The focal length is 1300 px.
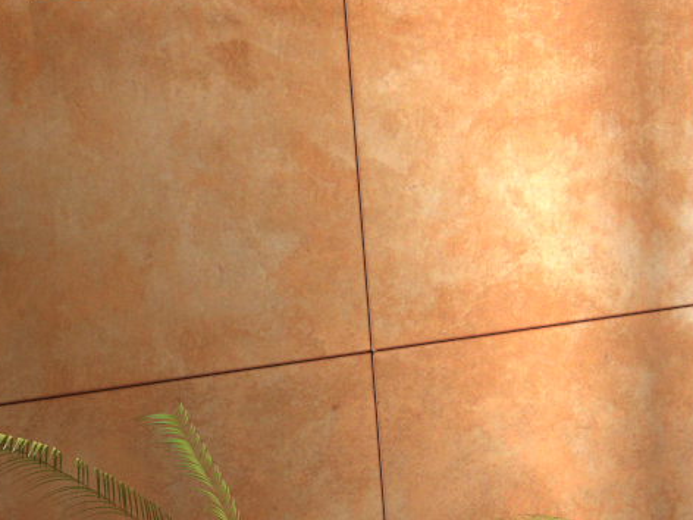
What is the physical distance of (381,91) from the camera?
8.43 ft

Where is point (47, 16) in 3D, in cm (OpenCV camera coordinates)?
(-53, -43, 233)

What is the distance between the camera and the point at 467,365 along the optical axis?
105 inches

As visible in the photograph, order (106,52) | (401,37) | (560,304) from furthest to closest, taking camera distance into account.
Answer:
(560,304), (401,37), (106,52)

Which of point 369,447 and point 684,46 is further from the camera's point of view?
point 684,46

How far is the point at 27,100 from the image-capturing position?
7.63ft

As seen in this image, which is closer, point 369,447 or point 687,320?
point 369,447

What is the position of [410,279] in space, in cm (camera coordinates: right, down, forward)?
(13, 4, 262)

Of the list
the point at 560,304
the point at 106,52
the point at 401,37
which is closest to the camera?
the point at 106,52

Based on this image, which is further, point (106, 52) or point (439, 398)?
point (439, 398)

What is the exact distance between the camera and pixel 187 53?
2.43m

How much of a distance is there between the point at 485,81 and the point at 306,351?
65cm

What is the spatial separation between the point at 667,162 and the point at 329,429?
0.94 metres

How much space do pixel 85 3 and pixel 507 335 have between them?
107cm

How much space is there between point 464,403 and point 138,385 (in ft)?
2.25

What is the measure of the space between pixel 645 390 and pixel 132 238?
1176 mm

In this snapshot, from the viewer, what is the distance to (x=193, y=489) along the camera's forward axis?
248cm

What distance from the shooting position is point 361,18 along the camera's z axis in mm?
2546

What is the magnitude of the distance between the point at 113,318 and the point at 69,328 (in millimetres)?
83

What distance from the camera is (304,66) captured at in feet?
8.23

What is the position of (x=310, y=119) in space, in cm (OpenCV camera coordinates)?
(-7, -27, 252)

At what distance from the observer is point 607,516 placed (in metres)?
2.82

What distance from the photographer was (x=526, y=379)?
2.73 meters
